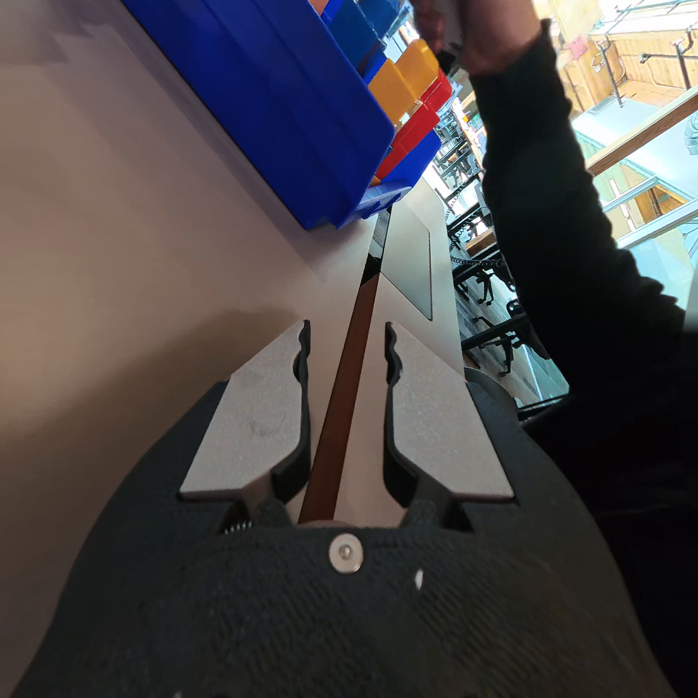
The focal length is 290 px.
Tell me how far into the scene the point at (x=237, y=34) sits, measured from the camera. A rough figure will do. 19 centimeters
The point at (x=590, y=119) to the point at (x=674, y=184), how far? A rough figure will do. 203 centimeters
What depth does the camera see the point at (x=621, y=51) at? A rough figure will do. 436 centimeters
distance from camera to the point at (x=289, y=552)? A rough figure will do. 5 centimeters
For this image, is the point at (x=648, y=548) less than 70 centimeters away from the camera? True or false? true
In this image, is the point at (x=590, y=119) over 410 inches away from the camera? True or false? false
